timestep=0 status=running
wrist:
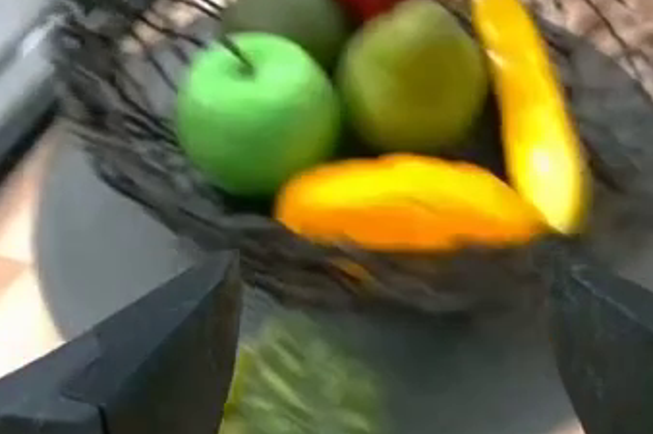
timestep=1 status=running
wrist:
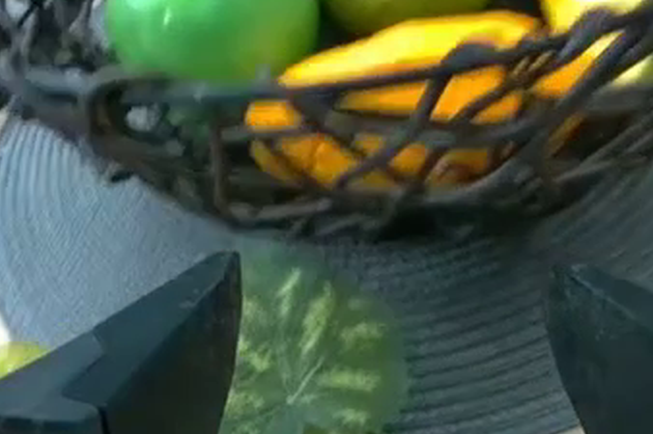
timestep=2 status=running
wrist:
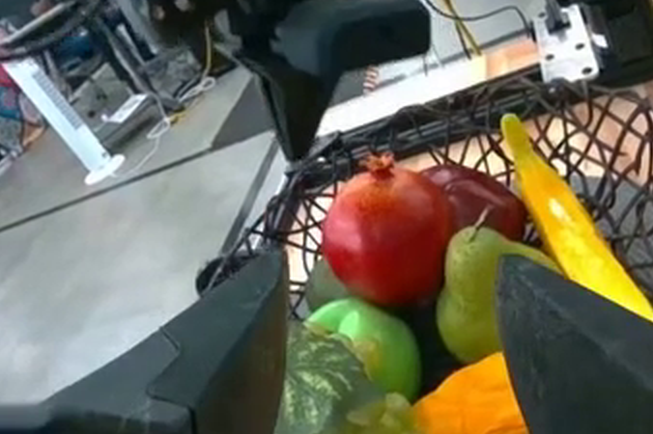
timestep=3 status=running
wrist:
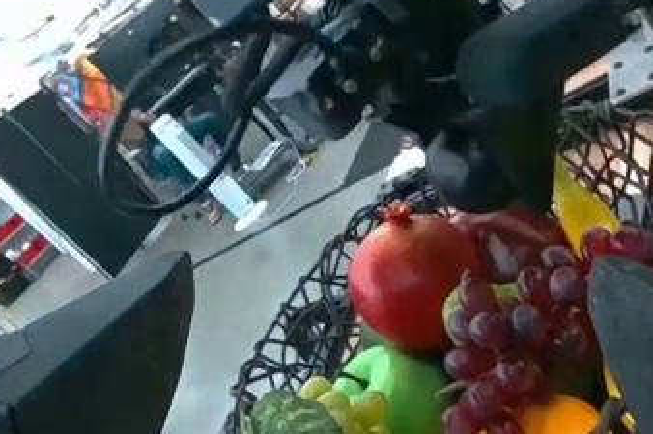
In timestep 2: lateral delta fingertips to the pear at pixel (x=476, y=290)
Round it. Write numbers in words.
Right: six centimetres
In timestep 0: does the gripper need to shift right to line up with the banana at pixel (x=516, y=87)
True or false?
True
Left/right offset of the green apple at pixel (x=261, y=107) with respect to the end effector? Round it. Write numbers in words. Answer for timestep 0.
Left: four centimetres
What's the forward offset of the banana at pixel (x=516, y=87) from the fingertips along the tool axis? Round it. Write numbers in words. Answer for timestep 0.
Twenty-two centimetres
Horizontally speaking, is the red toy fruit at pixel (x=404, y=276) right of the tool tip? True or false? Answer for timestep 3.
True
